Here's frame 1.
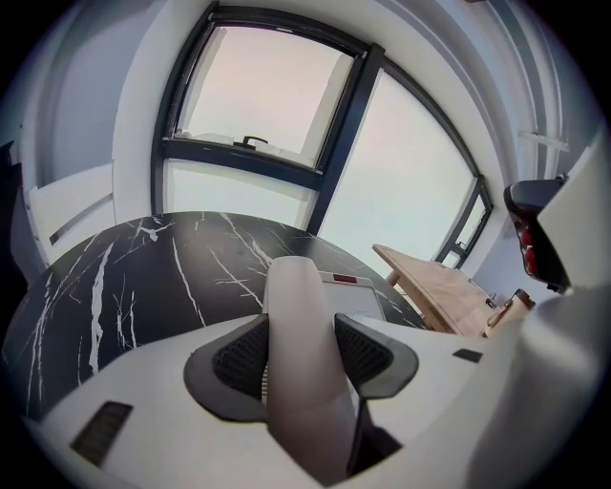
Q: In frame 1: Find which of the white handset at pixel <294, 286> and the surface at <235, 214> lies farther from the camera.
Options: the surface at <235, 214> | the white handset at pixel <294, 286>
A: the surface at <235, 214>
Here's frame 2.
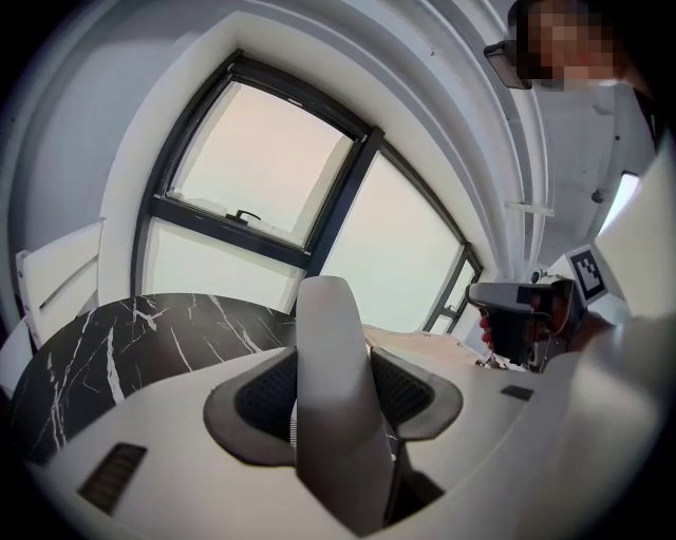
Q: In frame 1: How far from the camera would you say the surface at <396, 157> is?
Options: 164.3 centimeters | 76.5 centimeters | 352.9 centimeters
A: 76.5 centimeters
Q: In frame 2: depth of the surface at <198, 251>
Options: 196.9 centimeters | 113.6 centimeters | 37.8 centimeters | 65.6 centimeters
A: 65.6 centimeters
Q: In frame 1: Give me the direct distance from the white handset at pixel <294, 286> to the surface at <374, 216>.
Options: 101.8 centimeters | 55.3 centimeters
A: 101.8 centimeters
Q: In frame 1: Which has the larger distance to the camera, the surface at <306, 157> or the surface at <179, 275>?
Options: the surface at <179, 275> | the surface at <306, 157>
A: the surface at <306, 157>
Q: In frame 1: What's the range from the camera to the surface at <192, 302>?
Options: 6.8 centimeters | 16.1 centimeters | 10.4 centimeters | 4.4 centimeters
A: 16.1 centimeters
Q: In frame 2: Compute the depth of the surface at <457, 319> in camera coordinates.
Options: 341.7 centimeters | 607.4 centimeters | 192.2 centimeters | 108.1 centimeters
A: 192.2 centimeters
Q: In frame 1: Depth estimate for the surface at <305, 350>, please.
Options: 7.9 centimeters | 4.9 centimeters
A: 7.9 centimeters
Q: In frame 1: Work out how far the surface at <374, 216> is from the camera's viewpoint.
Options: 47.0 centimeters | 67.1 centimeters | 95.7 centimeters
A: 95.7 centimeters
